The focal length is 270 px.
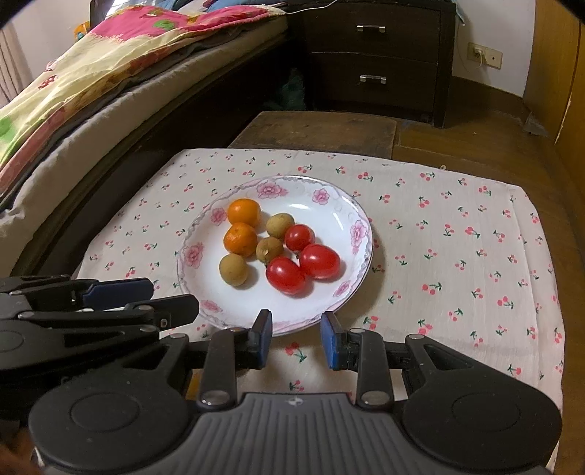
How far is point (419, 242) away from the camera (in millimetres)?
261

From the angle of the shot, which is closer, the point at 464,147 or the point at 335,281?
the point at 335,281

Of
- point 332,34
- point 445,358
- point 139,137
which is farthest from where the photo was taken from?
point 332,34

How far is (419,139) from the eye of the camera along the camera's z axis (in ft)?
2.655

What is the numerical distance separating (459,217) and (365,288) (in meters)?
0.147

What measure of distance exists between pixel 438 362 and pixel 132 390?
0.295ft

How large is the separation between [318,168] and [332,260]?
164 millimetres

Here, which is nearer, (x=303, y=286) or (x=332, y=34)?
(x=303, y=286)

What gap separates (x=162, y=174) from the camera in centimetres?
40.9

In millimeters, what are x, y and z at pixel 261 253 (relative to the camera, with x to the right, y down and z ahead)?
(-31, -1, 249)

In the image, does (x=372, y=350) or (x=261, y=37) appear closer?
(x=372, y=350)

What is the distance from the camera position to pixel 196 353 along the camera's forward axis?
3.36 inches

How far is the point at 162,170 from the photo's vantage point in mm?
417

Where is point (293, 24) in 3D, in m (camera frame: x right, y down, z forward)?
(-0.007, -0.799, 0.695)

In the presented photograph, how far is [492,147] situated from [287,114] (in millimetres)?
803

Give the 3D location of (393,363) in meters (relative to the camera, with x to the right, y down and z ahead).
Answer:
(0.035, 0.039, 0.087)

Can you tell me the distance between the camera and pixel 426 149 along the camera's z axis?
77.6 cm

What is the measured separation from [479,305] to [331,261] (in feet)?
0.486

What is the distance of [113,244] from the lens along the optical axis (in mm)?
320

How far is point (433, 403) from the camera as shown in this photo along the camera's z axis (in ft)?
0.166

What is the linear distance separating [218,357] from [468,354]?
0.209 metres

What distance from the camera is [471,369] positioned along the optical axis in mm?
61

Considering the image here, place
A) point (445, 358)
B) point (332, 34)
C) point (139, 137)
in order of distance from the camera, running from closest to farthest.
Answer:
point (445, 358)
point (139, 137)
point (332, 34)
